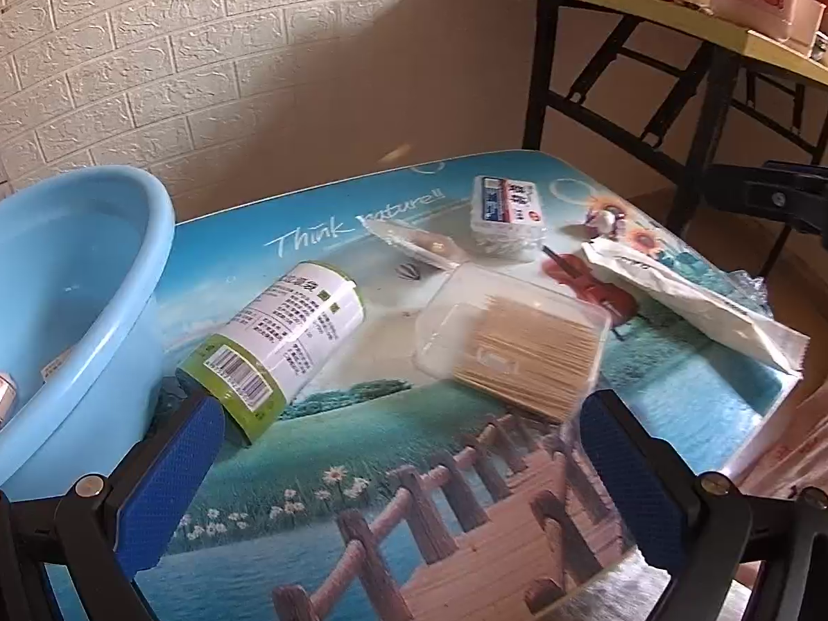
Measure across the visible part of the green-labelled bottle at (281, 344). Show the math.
Physical size ≈ 4.6 cm
Edges: (243, 307), (313, 375)
Apparent size = √((313 - 243)² + (375 - 307)²) = 98 px
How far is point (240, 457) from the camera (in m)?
0.177
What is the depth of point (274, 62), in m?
0.648
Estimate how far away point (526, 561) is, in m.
0.136
